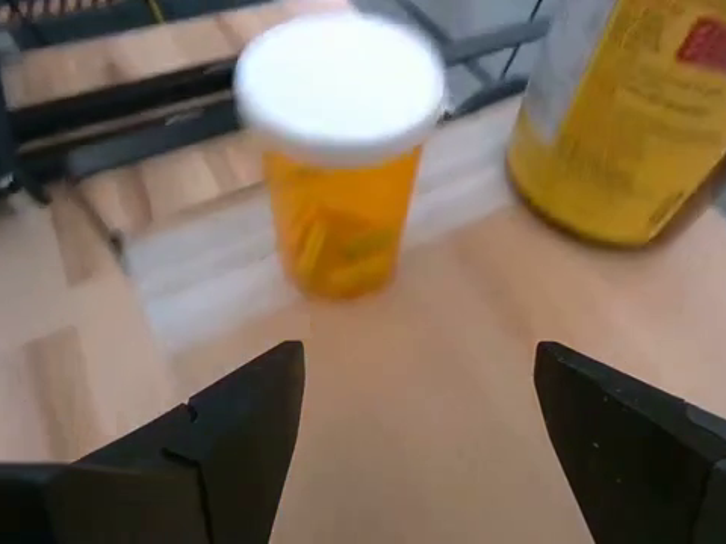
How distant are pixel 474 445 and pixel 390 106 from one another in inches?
3.41

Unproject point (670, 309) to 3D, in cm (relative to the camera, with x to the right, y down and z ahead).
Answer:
(9.9, 1.2, 15.4)

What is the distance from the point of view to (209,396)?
77 mm

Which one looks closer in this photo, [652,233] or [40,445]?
[652,233]

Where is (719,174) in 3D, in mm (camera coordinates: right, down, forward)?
(100, -28, 134)

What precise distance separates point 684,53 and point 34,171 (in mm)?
402

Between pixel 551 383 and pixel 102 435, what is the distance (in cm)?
25.8

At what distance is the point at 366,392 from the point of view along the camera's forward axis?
0.440ft

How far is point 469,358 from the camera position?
141 millimetres

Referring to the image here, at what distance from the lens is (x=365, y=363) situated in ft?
0.456

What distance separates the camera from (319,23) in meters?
0.116

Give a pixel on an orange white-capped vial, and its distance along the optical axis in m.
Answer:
(339, 151), 0.097 m

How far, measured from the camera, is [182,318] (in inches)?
5.70

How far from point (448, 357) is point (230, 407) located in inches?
3.19

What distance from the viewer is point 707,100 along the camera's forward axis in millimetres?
112

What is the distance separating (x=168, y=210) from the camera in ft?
1.191

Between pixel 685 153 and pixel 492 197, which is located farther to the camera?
pixel 492 197

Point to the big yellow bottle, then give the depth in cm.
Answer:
(663, 106), 11.7 cm

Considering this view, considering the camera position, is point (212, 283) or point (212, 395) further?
point (212, 283)
